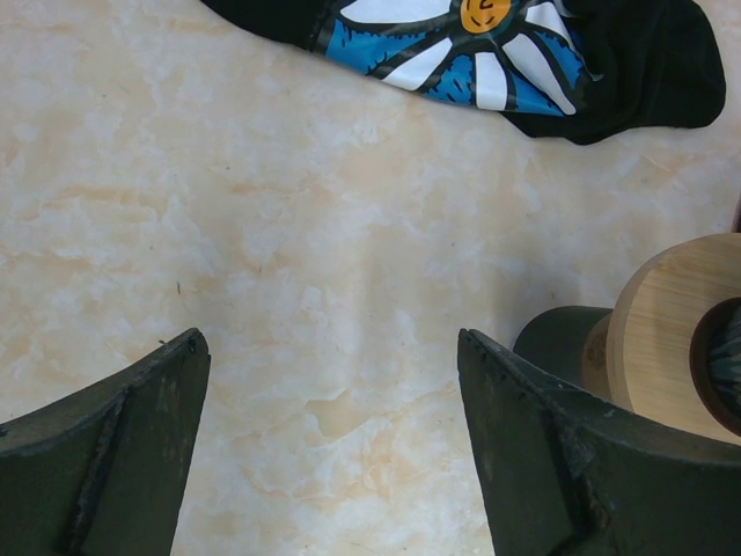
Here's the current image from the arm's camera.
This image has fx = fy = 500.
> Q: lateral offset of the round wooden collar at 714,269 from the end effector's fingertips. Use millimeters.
right by 167
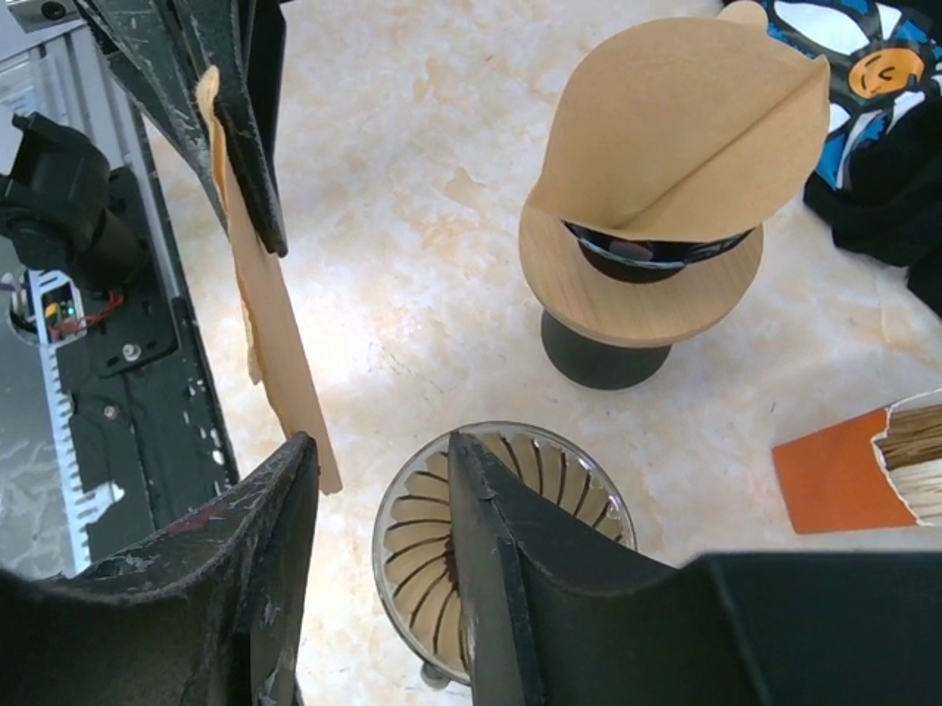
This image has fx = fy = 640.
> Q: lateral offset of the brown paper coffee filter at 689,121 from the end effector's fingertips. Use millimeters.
right by 130
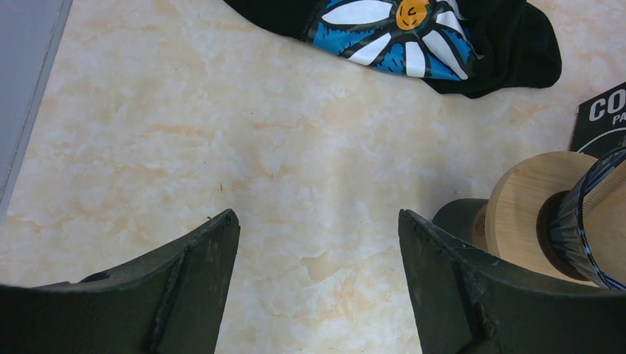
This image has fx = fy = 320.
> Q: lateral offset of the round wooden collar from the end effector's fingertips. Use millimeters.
right by 161
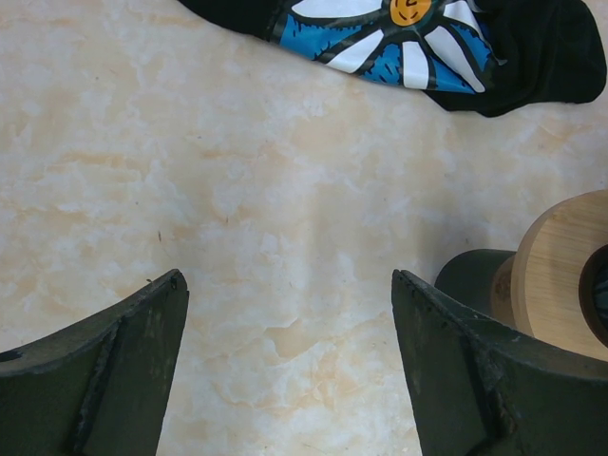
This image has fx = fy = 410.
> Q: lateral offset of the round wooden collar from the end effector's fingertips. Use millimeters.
right by 162
